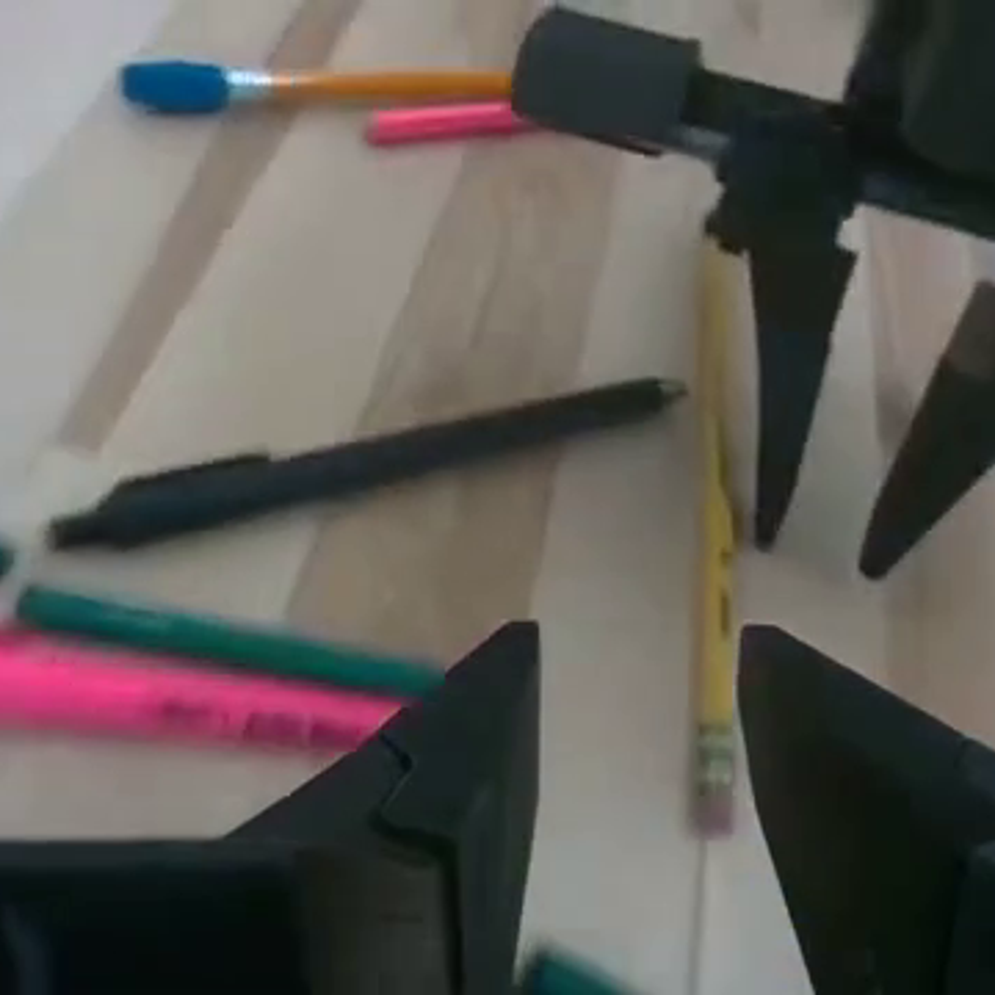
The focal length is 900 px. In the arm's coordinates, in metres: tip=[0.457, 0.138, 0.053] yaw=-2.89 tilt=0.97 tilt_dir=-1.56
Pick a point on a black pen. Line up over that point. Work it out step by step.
Black pen: at (172, 501)
Where the gripper would land: (491, 797)
Error right in the picture ≈ -0.065 m
Error up in the picture ≈ 0.046 m
Picture right, in the arm's axes = (cos(yaw), sin(yaw)) = (cos(-2.89), sin(-2.89)) = (-0.969, -0.249)
Picture up, in the arm's axes = (-sin(yaw), cos(yaw)) = (0.249, -0.969)
Move = error right × picture right + error up × picture up = -0.065 × (-0.969, -0.249) + 0.046 × (0.249, -0.969) = (0.074, -0.028) m
Goal = tip + move = (0.457, 0.138) + (0.074, -0.028) = (0.531, 0.110) m
Length of the move = √(0.074² + (-0.028)²) = 0.079 m
Lined up to begin with (within 0.02 m)? 0.079 ≥ 0.02, so no
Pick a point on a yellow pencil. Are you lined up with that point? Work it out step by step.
Yellow pencil: at (711, 764)
Where the gripper would land: (491, 797)
Error right in the picture ≈ 0.045 m
Error up in the picture ≈ 0.011 m
Picture right, in the arm's axes = (cos(yaw), sin(yaw)) = (cos(-2.89), sin(-2.89)) = (-0.969, -0.249)
Picture up, in the arm's axes = (-sin(yaw), cos(yaw)) = (0.249, -0.969)
Move = error right × picture right + error up × picture up = 0.045 × (-0.969, -0.249) + 0.011 × (0.249, -0.969) = (-0.041, -0.022) m
Goal = tip + move = (0.457, 0.138) + (-0.041, -0.022) = (0.416, 0.116) m
Length of the move = √((-0.041)² + (-0.022)²) = 0.047 m
Lined up (within 0.02 m)? 0.047 ≥ 0.02, so no
